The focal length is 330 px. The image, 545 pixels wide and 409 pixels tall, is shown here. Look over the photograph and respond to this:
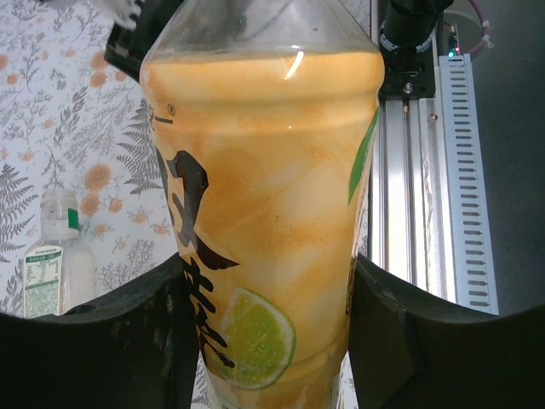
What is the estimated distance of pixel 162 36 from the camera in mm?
77

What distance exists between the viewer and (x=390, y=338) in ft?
0.26

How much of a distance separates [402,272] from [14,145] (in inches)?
23.07

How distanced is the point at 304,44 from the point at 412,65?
1.479ft

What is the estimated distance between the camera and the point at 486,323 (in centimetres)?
4.9

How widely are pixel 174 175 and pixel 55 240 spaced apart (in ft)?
1.27

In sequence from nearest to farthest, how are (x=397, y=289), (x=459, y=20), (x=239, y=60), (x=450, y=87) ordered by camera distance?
(x=239, y=60) → (x=397, y=289) → (x=450, y=87) → (x=459, y=20)

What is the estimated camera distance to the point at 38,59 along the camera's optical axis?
56.9 centimetres

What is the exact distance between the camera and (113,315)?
0.07 meters

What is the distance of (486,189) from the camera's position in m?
0.39

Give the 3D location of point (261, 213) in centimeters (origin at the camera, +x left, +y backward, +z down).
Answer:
(0.2, -7.3, 0.2)

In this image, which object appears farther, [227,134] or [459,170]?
[459,170]

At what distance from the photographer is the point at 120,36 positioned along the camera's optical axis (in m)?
0.25

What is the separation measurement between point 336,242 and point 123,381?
5.5cm

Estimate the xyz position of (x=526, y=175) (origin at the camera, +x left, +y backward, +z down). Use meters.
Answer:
(-0.300, -0.385, -0.035)

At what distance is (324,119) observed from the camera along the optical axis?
6.6 cm

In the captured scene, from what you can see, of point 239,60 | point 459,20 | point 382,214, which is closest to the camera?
point 239,60

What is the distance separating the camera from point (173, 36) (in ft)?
0.24

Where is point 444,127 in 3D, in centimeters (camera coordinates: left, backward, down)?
(-22.3, -42.0, -9.9)

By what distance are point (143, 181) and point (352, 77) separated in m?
0.43

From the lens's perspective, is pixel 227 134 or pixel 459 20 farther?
pixel 459 20

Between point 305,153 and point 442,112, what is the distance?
1.423 ft

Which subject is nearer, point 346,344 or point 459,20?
point 346,344
